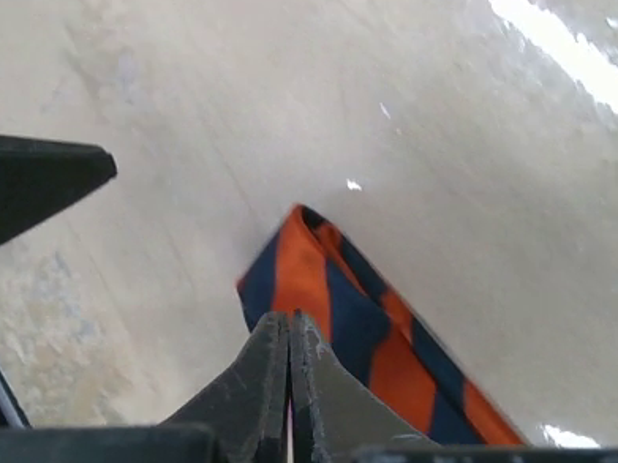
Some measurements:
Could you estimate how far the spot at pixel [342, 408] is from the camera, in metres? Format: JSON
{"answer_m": 0.088}
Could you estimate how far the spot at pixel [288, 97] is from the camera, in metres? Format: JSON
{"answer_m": 0.247}
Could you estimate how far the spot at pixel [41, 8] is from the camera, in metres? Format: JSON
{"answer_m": 0.327}
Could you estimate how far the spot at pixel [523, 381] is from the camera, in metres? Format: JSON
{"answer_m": 0.199}
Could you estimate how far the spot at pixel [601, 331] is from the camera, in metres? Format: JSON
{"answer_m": 0.188}
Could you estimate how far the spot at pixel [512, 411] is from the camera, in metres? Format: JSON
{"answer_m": 0.201}
